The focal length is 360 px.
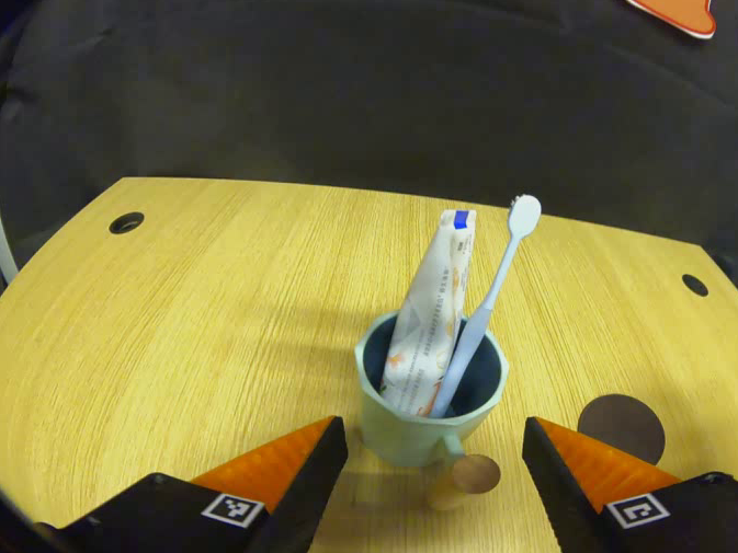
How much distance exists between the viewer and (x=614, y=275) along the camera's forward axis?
393 millimetres

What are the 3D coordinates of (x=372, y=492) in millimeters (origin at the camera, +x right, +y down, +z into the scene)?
(-6, 168, 199)

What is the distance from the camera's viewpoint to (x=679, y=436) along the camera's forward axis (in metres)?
0.203

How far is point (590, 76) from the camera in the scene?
302 mm

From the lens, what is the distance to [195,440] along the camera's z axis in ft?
0.719

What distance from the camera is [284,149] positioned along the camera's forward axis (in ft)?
1.473

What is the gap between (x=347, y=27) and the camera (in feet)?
0.999

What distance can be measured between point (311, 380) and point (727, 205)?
747mm

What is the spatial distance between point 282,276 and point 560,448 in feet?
1.043

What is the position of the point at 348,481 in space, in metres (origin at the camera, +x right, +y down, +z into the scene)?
(-0.022, 0.161, 0.206)

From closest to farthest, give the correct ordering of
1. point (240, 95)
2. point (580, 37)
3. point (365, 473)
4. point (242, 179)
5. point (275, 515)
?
point (275, 515), point (365, 473), point (580, 37), point (240, 95), point (242, 179)

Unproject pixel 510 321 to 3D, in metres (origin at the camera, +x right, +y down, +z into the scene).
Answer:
(0.141, 0.052, 0.328)

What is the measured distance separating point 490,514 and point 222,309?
1.004 ft

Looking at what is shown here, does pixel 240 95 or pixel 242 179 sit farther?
pixel 242 179

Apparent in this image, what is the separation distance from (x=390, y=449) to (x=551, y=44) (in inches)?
18.86

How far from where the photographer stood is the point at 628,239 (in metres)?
0.468

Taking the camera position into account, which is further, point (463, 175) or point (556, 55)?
point (463, 175)

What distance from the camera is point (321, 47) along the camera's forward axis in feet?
1.074

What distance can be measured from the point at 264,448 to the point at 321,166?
1.403 feet

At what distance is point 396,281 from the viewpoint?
14.53 inches

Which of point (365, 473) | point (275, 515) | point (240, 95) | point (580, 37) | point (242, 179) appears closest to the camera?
point (275, 515)

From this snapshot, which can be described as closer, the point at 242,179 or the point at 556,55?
the point at 556,55

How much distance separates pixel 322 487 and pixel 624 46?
547 mm
